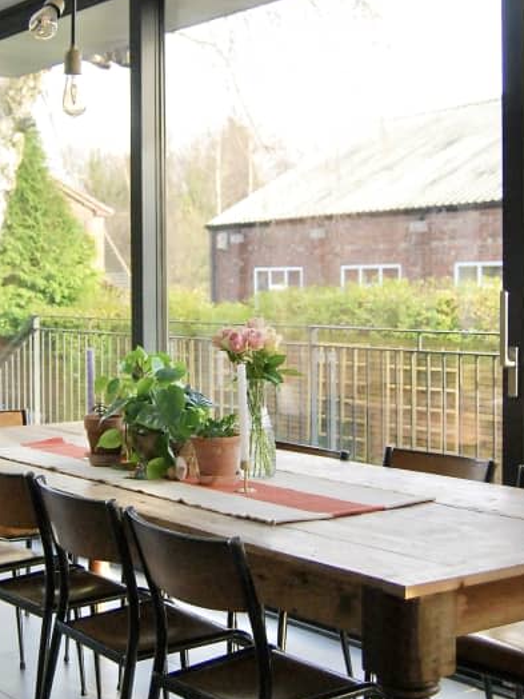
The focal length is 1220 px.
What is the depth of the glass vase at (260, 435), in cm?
329.9
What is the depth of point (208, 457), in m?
3.303
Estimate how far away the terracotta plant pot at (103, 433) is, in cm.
363.9
